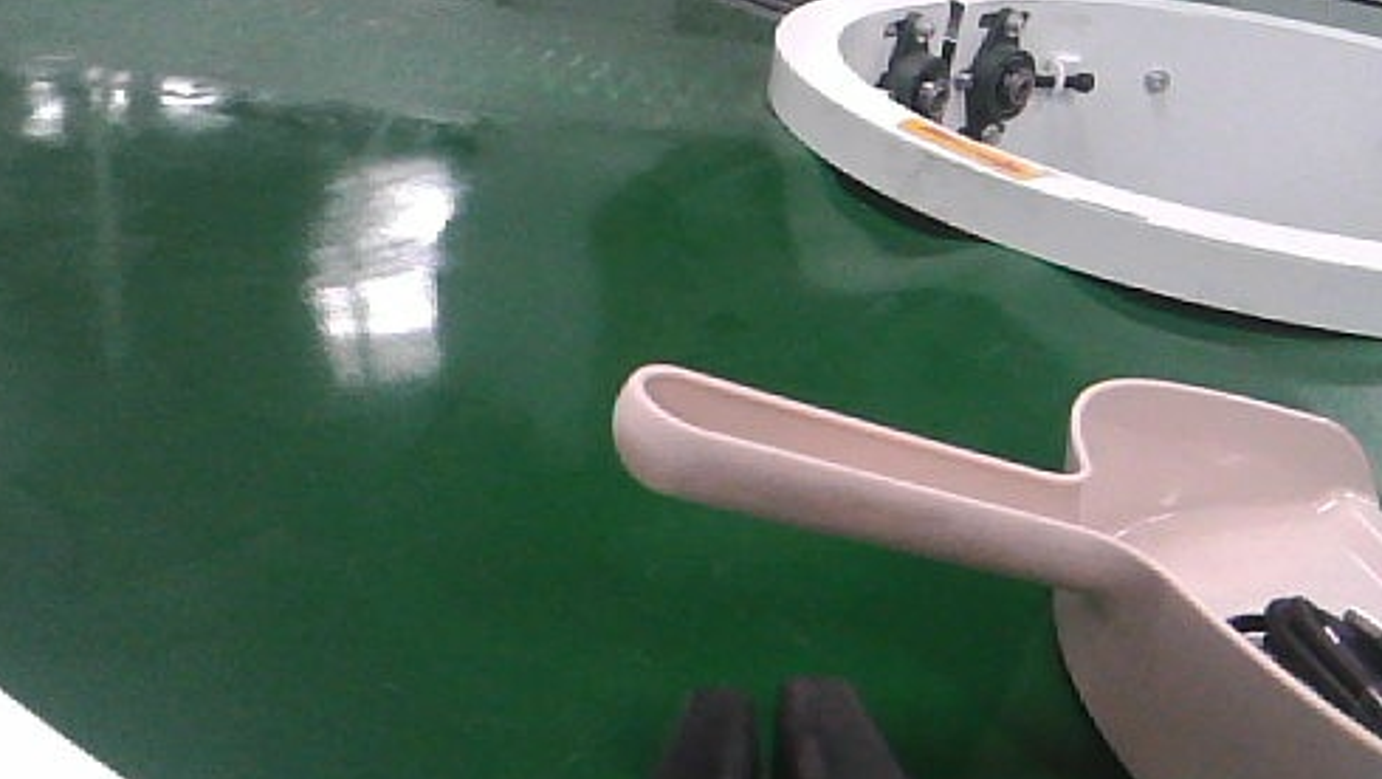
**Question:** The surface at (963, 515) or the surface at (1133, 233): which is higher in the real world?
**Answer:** surface at (963, 515)

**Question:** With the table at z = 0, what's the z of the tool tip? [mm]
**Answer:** 141

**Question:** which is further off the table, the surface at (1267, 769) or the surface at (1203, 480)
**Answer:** surface at (1267, 769)

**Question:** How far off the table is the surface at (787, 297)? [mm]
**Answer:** 0

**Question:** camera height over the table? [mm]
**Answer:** 224

